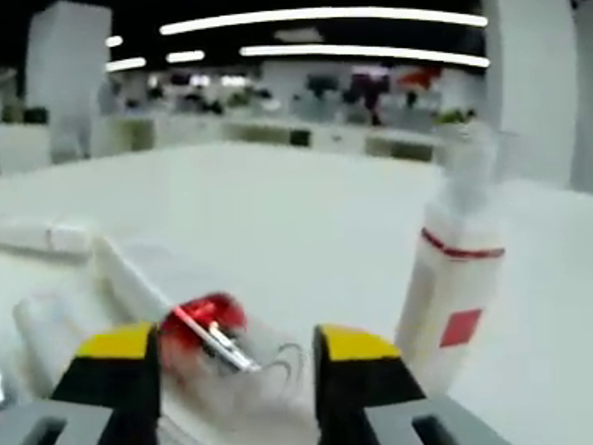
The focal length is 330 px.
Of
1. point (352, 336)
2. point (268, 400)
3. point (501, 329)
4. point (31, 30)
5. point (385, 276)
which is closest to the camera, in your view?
point (352, 336)

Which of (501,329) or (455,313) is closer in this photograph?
(455,313)

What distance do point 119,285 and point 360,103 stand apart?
4.348 meters

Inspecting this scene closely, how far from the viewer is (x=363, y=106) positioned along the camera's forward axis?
4.105 meters

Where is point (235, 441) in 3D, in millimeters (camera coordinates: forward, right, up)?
(116, -21, -93)

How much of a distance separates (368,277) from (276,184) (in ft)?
1.072

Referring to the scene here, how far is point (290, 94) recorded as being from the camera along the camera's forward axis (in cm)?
426.6

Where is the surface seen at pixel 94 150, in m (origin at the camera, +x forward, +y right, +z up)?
(2.920, -2.084, 0.725)

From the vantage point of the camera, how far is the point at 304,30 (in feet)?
12.813

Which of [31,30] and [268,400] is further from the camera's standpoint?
[31,30]

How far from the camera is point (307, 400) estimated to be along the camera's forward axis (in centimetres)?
14.1

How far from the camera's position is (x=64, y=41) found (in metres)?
2.940

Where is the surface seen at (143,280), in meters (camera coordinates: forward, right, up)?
(0.160, -0.079, -0.033)

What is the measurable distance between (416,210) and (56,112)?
4.306 meters

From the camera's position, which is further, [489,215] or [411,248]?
[411,248]

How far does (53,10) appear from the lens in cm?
268.7

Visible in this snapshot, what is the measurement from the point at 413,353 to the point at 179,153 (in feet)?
2.656

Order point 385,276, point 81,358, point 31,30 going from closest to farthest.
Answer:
point 81,358 → point 385,276 → point 31,30

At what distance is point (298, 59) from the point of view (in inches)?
163.05

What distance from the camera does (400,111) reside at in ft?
13.084

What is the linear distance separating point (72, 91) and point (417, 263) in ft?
14.744

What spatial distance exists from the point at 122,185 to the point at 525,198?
0.764 meters

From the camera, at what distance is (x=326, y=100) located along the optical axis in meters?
4.199
